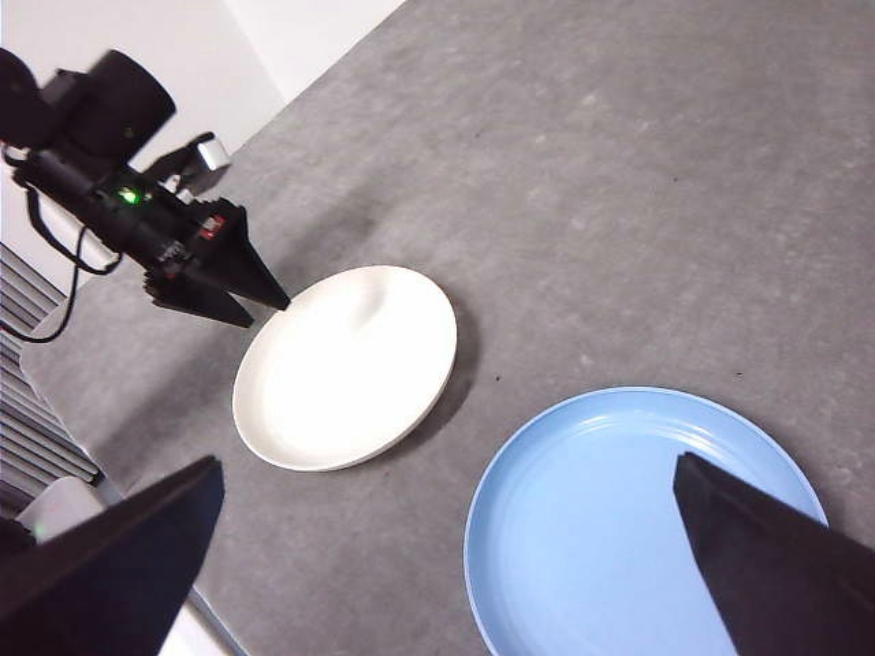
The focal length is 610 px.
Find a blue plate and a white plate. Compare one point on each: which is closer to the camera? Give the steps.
Blue plate: at (581, 566), depth ≈ 36.8 cm
White plate: at (342, 375), depth ≈ 52.3 cm
Comparison: 36.8 < 52.3
Closer to the camera: blue plate
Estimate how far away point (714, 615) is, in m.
0.331
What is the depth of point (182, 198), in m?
0.493
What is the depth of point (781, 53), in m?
0.578
